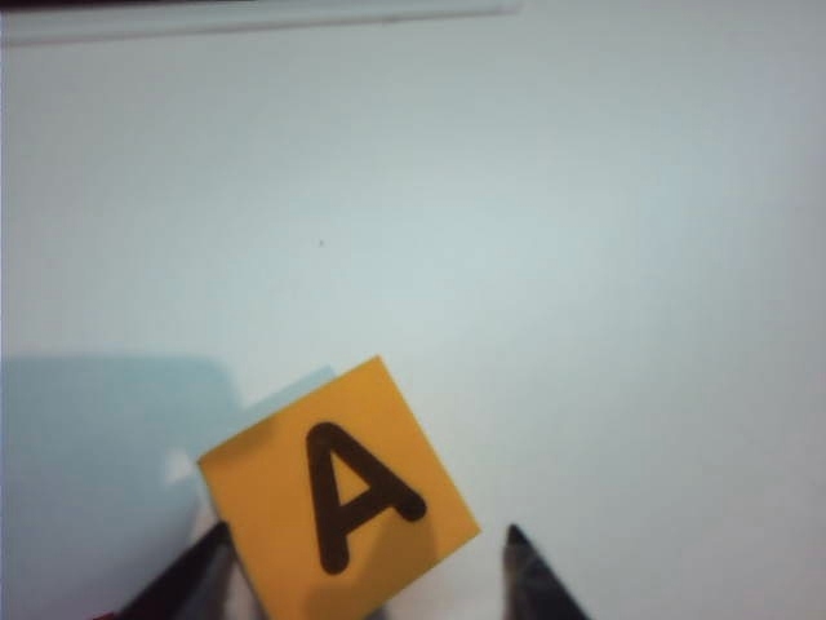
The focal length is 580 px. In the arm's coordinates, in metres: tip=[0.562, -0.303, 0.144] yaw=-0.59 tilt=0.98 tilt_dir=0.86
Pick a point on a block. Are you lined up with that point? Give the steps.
Block: at (336, 497)
Where the gripper would land if lowered vertically: (349, 560)
Offset right in the image ≈ -0.004 m
Offset up in the image ≈ 0.013 m
Image right, in the arm's axes = (cos(yaw), sin(yaw)) = (cos(-0.59), sin(-0.59)) = (0.831, -0.556)
Image up, in the arm's axes = (-sin(yaw), cos(yaw)) = (0.556, 0.831)
Move = offset right * image right + offset up * image up = -0.004 * (0.831, -0.556) + 0.013 * (0.556, 0.831) = (0.004, 0.013) m
Goal = tip + move = (0.562, -0.303) + (0.004, 0.013) = (0.566, -0.290) m
Length of the move = sqrt(0.004^2 + 0.013^2) = 0.014 m
Lined up (within 0.02 m)? 0.014 < 0.02, so yes
